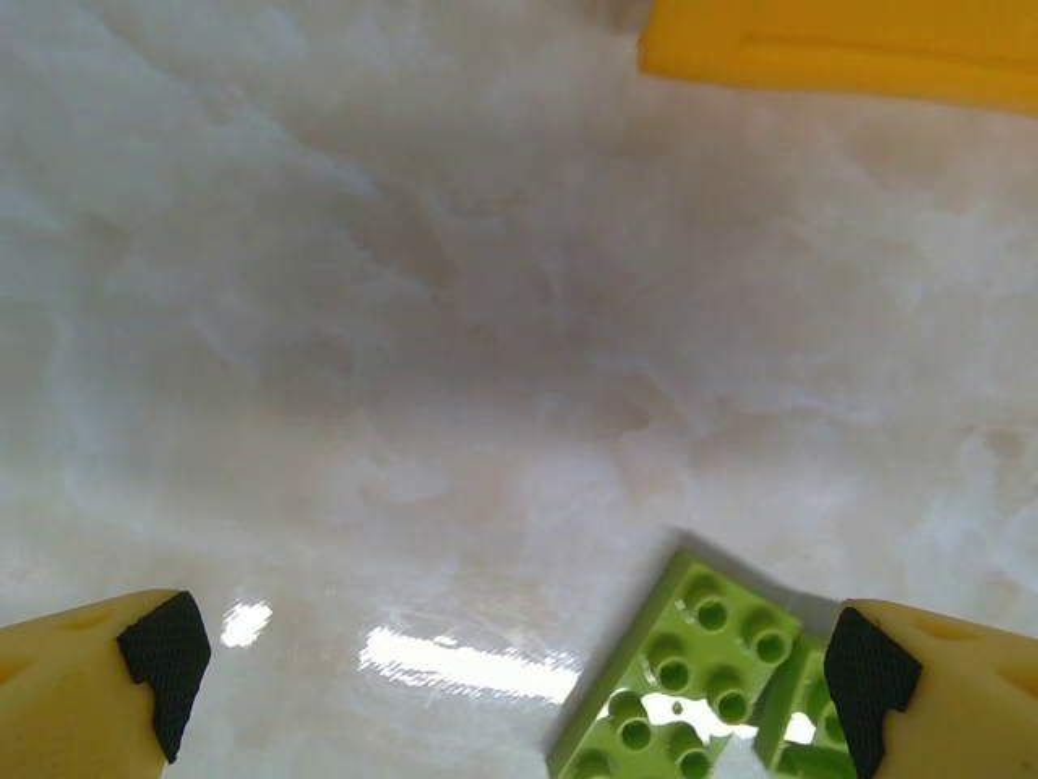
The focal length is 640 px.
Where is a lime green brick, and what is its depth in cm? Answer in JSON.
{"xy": [704, 645], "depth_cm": 14.5}
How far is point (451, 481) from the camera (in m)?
0.15
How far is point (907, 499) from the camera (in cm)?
15.6
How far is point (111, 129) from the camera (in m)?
0.14
